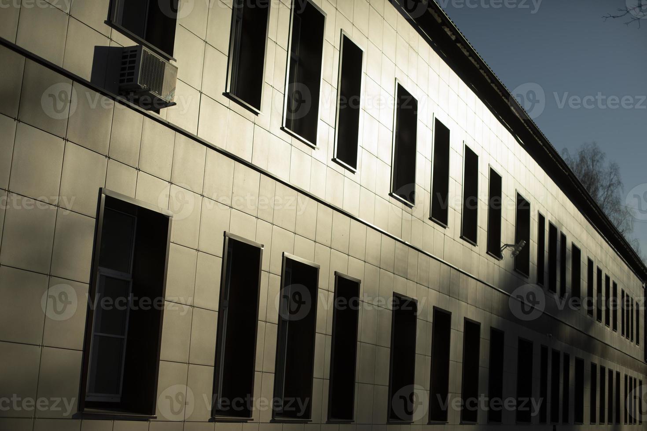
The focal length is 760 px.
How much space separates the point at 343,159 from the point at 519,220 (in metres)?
12.0

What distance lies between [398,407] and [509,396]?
24.8 ft

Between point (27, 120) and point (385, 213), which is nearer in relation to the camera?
point (27, 120)

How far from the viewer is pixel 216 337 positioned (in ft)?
31.2

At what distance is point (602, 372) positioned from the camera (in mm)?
34531

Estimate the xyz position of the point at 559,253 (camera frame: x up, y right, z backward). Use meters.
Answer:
(-1.39, 8.53, -27.67)

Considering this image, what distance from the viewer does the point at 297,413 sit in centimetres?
1148

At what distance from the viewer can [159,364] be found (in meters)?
8.49

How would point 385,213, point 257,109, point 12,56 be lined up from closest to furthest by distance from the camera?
1. point 12,56
2. point 257,109
3. point 385,213

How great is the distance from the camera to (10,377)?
21.9 feet

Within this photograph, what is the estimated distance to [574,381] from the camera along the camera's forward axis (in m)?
29.1

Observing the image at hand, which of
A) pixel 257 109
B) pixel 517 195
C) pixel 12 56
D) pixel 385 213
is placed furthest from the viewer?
pixel 517 195

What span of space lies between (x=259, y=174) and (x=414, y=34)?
7.28 m

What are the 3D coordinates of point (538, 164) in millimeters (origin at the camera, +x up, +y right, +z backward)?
(1696, 7159, -25500)

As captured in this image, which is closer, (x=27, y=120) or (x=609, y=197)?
(x=27, y=120)

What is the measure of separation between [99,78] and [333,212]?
5386mm

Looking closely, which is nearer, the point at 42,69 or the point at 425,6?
the point at 42,69

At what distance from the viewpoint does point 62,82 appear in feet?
24.2

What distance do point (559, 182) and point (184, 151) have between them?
2155 centimetres

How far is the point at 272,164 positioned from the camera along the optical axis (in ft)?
35.7

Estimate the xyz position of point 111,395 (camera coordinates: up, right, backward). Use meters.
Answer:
(-2.00, -2.36, -8.51)

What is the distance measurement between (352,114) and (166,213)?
18.3ft

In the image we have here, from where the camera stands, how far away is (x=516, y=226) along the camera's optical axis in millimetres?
23406
